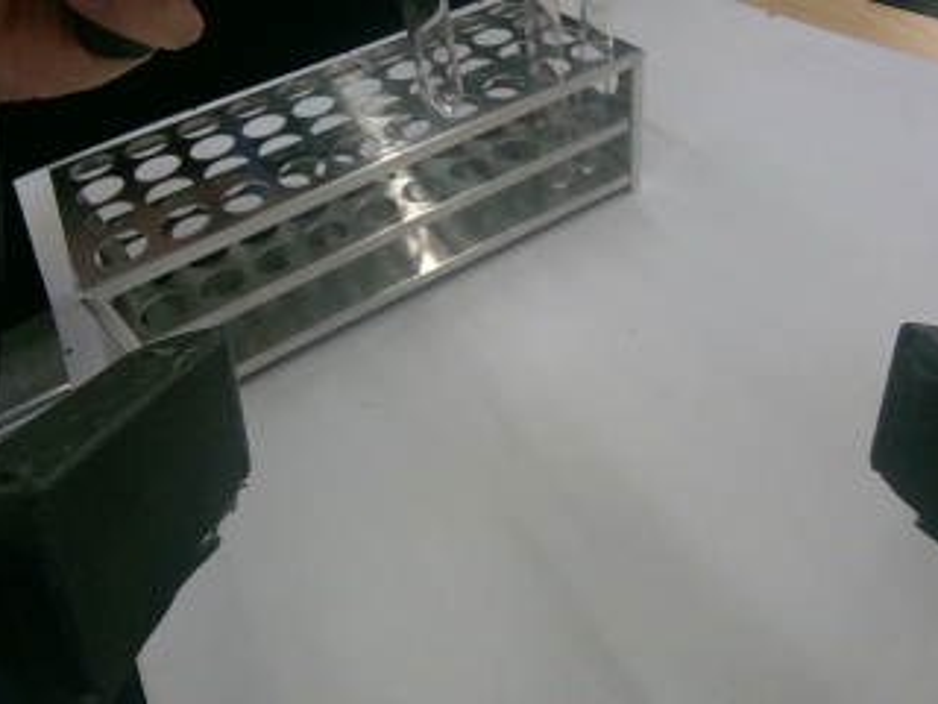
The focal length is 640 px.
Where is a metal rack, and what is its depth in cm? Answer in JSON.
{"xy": [274, 212], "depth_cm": 23.5}
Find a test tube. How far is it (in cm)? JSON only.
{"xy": [432, 60], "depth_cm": 27.0}
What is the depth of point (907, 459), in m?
0.077
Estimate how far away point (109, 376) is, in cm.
7.4
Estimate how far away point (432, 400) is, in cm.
25.7
